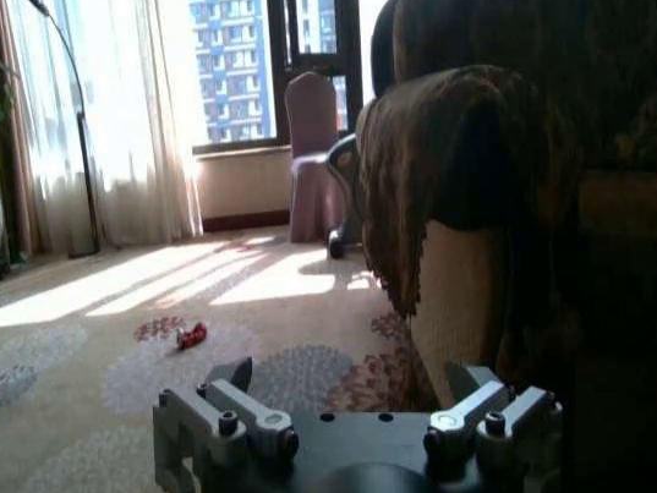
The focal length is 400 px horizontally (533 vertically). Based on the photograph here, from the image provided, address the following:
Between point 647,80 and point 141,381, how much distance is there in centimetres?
172.8

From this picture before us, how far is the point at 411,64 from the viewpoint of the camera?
1.213 m

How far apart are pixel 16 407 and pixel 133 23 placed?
7.903 feet

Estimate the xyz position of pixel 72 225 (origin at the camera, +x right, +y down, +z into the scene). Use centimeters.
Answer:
(-208.4, -12.7, 322.3)

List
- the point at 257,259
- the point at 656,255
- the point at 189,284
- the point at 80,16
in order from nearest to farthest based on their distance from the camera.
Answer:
the point at 656,255, the point at 189,284, the point at 257,259, the point at 80,16

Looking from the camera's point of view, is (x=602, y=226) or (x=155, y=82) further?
(x=155, y=82)

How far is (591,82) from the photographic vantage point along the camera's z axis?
114.5 centimetres

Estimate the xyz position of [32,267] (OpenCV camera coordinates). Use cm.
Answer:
(-212.9, 11.2, 284.1)

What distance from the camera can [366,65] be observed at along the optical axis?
3.322 m

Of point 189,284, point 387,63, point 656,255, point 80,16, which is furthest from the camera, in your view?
point 80,16

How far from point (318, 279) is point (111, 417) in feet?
3.593

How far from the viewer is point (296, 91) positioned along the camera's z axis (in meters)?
3.156

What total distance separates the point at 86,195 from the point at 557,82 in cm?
330.7

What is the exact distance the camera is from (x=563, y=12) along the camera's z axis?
1.156 meters

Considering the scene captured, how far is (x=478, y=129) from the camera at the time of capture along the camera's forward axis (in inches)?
24.79

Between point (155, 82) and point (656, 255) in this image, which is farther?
point (155, 82)

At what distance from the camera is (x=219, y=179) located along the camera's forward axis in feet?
10.729

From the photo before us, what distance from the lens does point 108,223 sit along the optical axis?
3216 millimetres

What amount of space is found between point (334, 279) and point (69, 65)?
2555 mm

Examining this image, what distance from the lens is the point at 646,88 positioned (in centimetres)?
113.8

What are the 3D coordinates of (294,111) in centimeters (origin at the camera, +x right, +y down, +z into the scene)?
(-26.9, -79.6, 314.2)

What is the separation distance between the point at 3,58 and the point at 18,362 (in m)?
2.251

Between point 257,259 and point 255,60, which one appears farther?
point 255,60
